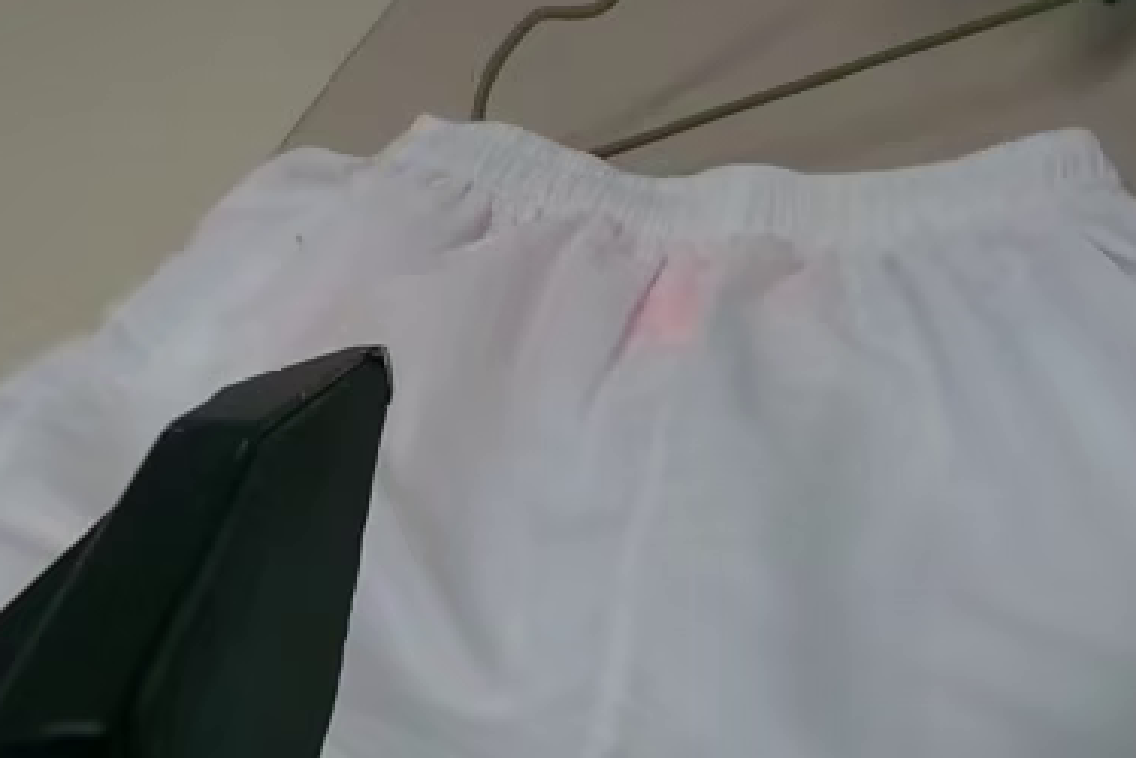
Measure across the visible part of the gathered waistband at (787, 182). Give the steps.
Physical size ≈ 21.2 cm
Endpoints: (439, 176), (1106, 188)
Size in the image = √((1106 - 439)² + (188 - 176)²) = 667 px
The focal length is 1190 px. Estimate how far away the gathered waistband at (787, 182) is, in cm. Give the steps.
Depth = focal length × physical size / size in the image = 1190 × 21.2 / 667 = 37.8 cm
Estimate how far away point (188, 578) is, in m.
0.07
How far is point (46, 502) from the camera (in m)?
0.33
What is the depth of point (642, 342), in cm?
33.7
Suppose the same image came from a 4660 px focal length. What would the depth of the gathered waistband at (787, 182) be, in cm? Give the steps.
Depth = focal length × physical size / size in the image = 4660 × 21.2 / 667 = 148.1 cm
